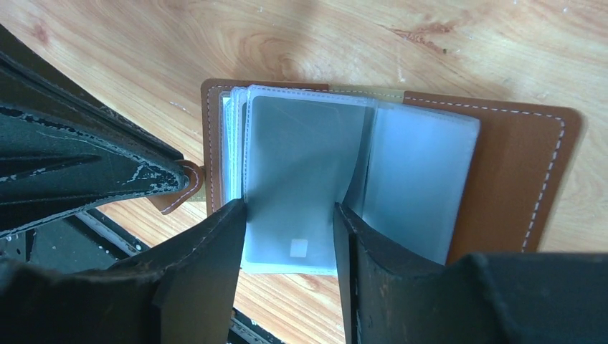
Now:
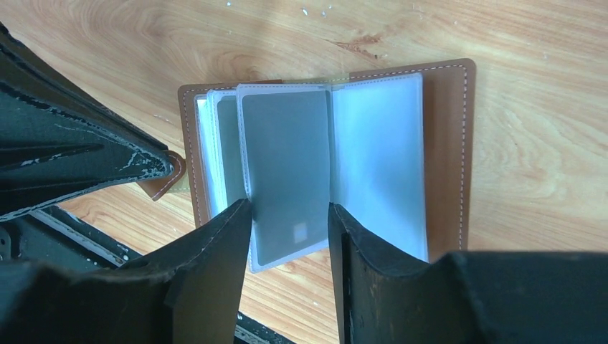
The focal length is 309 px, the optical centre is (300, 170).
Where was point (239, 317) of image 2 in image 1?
[254, 327]
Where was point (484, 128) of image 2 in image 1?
[582, 154]
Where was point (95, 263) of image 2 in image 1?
[107, 251]
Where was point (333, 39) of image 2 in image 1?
[391, 25]
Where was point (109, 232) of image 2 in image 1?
[120, 222]
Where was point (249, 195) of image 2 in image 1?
moved
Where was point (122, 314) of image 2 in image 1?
on the gripper
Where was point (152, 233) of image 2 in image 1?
[165, 230]
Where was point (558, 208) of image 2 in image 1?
out of view
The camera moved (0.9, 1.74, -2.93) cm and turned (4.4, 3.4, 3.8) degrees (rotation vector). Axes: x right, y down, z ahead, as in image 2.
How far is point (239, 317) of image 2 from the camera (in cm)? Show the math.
In image 1: (254, 327)
Lens distortion: small
Without the rotation = (254, 327) rotated by (-4.4, -3.4, -3.8) degrees = (245, 363)
Shift in y = 363 − 317 = 46 px
Pixels from centre = 363 − 170 = 193 px
Depth = (focal length × move down − pixels from centre × move ahead) ÷ shift = (309 × 1.74 − 193 × (-2.93)) ÷ 46 = (537.66 − (-565.49)) ÷ 46 = 1103.15 ÷ 46 = 24.0 cm
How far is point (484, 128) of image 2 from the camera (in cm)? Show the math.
In image 1: (582, 154)
Lens distortion: small
Without the rotation = (582, 154) rotated by (-4.4, -3.4, -3.8) degrees = (548, 161)
Shift in x = 548 − 484 = 64 px
Pixels from centre = 548 − 300 = 248 px
Depth = (focal length × move right − pixels from centre × move ahead) ÷ shift = (309 × 0.9 − 248 × (-2.93)) ÷ 64 = (278.1 − (-726.64)) ÷ 64 = 1004.74 ÷ 64 = 15.7 cm
